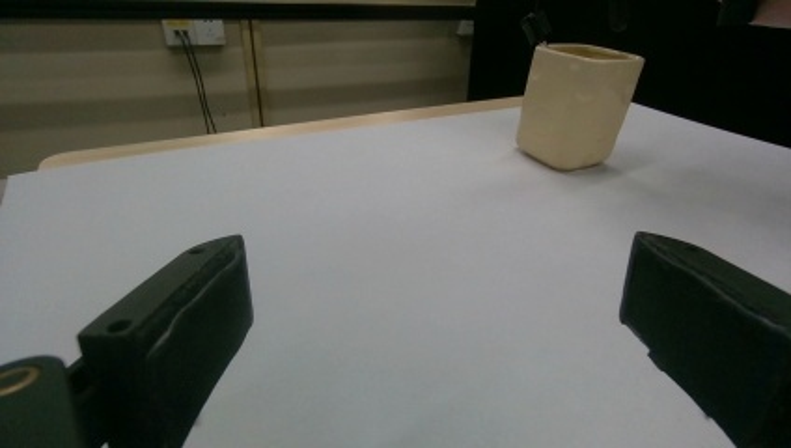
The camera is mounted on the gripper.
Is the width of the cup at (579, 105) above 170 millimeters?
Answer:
Nope
